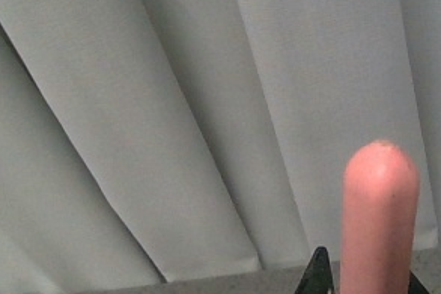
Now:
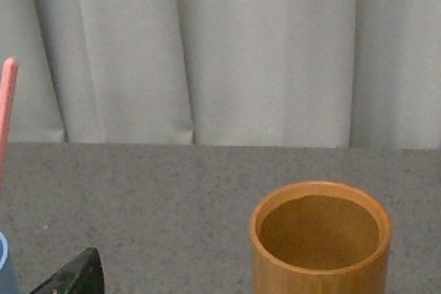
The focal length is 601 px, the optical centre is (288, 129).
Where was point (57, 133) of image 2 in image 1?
[250, 260]
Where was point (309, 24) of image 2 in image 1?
out of view
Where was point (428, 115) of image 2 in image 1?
out of view
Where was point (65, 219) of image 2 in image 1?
out of view
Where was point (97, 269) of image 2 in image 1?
on the gripper
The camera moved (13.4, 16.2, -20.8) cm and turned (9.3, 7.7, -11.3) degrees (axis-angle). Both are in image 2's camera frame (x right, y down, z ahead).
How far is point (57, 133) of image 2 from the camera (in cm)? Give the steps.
In image 1: (250, 260)
Lens distortion: small
Corrected for the turn = (250, 260) rotated by (-9.3, -7.7, 11.3) degrees = (127, 351)
Parallax in y = 351 − 133 = 218 px
Pixels from centre = 351 − 129 = 222 px
Depth = (focal length × move down − pixels from centre × move ahead) ÷ parallax = (601 × 16.2 − 222 × (-20.8)) ÷ 218 = (9736.2 − (-4617.6)) ÷ 218 = 14353.8 ÷ 218 = 65.8 cm
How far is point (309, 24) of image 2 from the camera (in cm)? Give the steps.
In image 1: out of view, so can't triangulate
Estimated depth ≈ 57.9 cm
